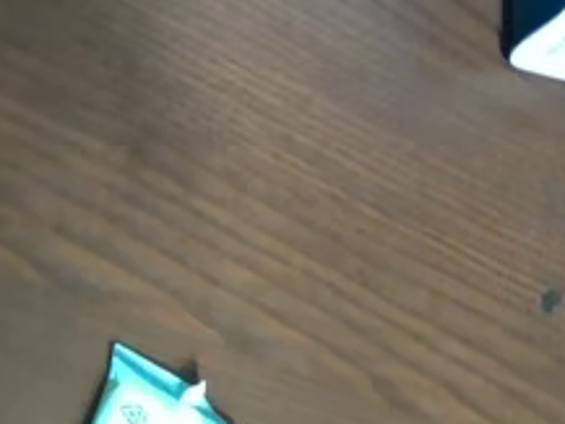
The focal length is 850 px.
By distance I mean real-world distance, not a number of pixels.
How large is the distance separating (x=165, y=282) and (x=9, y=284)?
0.071 metres

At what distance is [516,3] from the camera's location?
0.505m

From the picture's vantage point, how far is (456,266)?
462mm

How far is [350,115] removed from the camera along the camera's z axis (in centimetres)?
44.6

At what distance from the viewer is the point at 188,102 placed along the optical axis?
1.308 feet

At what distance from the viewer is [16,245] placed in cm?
34.1

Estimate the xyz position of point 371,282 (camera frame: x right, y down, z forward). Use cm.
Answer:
(4.1, 3.5, 43.3)

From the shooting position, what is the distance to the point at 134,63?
388 mm

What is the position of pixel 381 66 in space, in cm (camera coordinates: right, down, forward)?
(4.7, -7.4, 46.2)

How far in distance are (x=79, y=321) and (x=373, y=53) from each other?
0.696ft

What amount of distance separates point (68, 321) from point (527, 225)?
0.263 metres

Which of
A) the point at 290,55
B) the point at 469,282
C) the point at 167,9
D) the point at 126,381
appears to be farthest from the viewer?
the point at 469,282

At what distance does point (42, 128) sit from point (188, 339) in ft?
0.370

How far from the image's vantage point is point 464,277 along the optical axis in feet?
1.520

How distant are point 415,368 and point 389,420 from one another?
0.030 metres

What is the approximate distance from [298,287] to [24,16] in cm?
17.6

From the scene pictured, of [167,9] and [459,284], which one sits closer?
[167,9]

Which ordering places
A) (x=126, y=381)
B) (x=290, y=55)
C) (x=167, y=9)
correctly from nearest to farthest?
(x=126, y=381) < (x=167, y=9) < (x=290, y=55)

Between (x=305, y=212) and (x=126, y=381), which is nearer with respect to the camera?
(x=126, y=381)

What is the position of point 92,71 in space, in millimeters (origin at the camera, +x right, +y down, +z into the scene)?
(-85, -63, 376)

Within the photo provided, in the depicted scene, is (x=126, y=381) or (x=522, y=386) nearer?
(x=126, y=381)

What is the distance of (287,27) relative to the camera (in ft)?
1.431

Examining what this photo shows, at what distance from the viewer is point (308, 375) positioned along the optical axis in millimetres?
404
